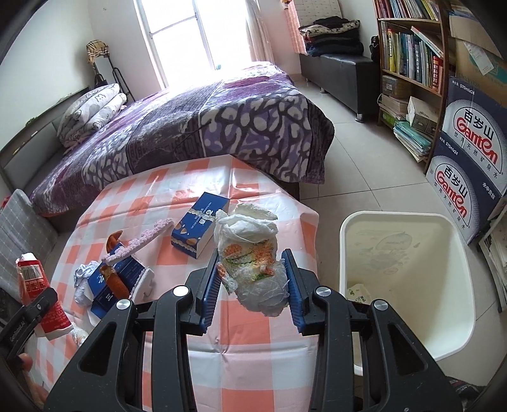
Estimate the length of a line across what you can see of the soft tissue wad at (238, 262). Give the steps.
True span ≈ 3.1 cm
Edge pixels: (218, 266), (275, 257)
Span in the image = √((275 − 218)² + (266 − 257)²) = 58 px
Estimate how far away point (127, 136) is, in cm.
52.0
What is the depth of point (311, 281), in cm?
8.7
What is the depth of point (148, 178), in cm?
44.8
